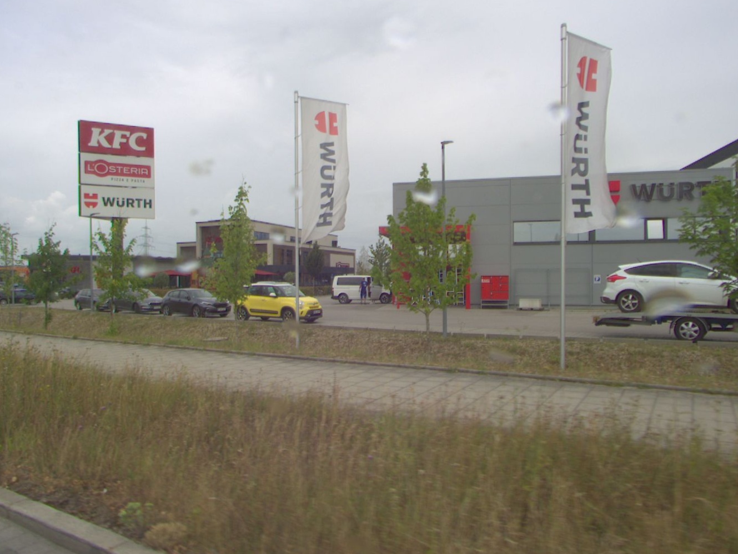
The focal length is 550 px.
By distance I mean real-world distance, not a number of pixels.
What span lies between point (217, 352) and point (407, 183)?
69.7 feet

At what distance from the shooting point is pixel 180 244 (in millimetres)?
73730

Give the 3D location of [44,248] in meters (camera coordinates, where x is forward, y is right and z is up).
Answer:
(25.85, -15.97, 1.35)

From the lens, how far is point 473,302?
2973 cm

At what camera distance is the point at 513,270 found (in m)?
29.3

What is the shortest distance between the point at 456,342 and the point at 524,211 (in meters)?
14.6

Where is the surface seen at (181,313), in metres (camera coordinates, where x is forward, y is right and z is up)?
(27.41, -9.66, -1.82)

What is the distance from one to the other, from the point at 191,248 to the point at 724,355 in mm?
68581

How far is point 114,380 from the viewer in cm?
752

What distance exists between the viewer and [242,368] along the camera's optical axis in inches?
351

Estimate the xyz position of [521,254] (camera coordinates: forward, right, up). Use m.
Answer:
(29.25, 7.94, 1.14)

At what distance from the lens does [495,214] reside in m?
29.5

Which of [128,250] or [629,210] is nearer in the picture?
[128,250]

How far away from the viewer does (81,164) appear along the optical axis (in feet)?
196

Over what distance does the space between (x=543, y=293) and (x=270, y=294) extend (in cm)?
1459

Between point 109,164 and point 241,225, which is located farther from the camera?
point 109,164

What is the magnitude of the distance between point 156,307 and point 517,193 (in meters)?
20.8

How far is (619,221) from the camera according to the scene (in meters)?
11.8

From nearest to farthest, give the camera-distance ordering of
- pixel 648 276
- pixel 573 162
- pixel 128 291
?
pixel 573 162 < pixel 648 276 < pixel 128 291

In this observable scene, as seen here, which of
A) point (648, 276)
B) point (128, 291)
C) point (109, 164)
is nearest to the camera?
point (648, 276)

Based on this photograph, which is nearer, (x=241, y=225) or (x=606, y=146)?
(x=606, y=146)

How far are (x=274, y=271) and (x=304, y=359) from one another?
181ft

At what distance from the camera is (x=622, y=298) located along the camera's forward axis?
16219 millimetres
